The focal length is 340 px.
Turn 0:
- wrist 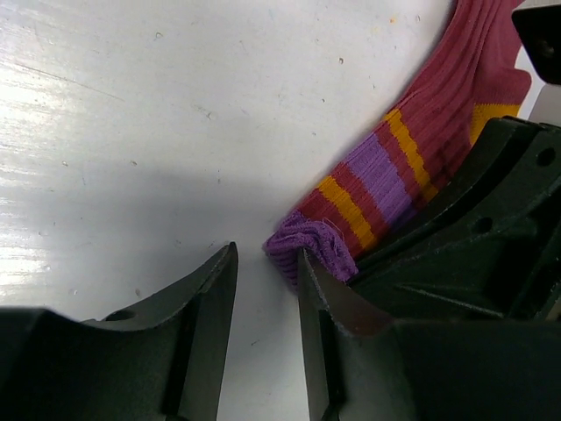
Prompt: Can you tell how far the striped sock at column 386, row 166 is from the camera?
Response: 7.2 inches.

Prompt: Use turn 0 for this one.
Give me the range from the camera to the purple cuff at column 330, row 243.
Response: 6.3 inches.

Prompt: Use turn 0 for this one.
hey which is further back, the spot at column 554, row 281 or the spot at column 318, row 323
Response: The spot at column 554, row 281.

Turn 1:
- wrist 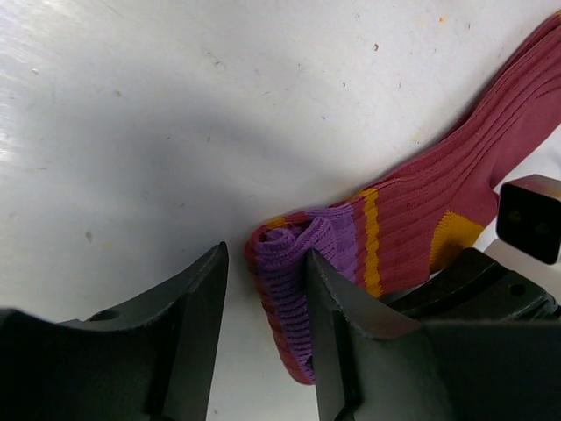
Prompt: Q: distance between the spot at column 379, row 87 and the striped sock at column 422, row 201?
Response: 2.9 inches.

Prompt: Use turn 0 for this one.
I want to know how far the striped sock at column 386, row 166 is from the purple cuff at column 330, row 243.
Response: 2.2 inches.

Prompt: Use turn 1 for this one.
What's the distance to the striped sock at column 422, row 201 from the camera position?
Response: 7.8 inches.

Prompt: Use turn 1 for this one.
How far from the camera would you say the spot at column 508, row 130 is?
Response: 8.5 inches.

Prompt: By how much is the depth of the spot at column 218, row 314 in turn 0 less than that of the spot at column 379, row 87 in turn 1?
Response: 2.3 inches.

